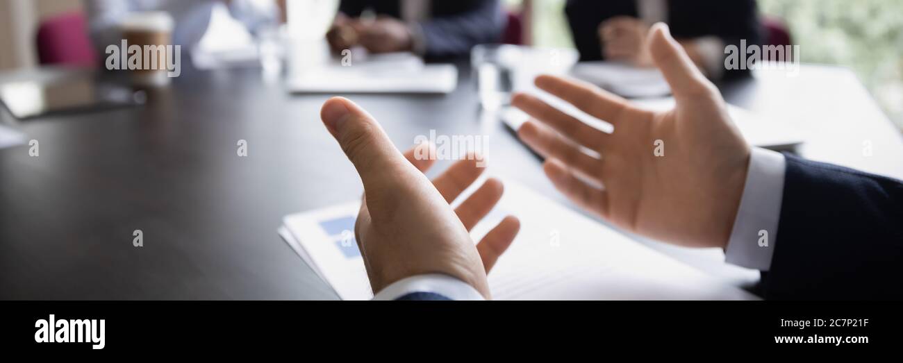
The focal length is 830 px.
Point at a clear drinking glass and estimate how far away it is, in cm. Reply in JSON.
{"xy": [495, 73], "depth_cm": 110.8}
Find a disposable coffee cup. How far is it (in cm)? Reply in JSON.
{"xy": [146, 41], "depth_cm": 121.3}
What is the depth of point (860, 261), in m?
0.56
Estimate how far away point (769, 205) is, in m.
0.60
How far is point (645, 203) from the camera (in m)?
0.67
